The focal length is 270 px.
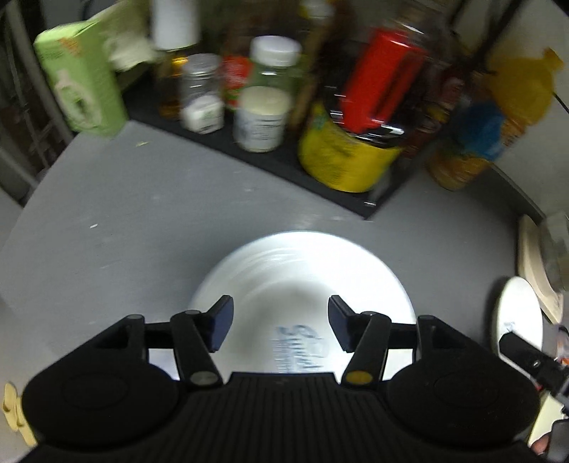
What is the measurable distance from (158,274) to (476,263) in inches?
16.20

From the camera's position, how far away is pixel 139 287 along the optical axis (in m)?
0.225

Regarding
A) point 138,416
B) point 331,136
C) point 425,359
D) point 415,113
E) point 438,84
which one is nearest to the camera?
point 138,416

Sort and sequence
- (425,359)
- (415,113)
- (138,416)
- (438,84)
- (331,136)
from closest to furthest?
(138,416)
(425,359)
(415,113)
(331,136)
(438,84)

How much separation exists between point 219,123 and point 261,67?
4.05 inches

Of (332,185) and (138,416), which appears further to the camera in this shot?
(332,185)

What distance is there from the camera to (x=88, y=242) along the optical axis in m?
0.228

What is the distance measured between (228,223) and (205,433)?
23.5 cm

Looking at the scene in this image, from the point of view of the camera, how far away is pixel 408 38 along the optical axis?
12.5 cm

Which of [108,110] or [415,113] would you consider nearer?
[415,113]

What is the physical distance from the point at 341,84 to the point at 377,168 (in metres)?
0.086

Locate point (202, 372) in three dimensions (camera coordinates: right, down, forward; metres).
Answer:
(-0.021, 0.036, 0.060)

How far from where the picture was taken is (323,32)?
179 mm

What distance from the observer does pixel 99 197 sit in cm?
24.8

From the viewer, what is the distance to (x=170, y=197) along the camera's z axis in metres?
0.264

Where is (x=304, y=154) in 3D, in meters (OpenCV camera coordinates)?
(0.023, -0.085, 0.271)

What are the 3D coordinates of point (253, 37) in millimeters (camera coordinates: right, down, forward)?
(-28, -192, 203)

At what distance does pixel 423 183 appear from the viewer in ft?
1.111

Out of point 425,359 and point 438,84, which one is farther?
point 438,84

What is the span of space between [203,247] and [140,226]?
74 millimetres

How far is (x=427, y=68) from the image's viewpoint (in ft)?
0.488

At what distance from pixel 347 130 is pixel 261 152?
116 mm

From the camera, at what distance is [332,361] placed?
0.224 meters
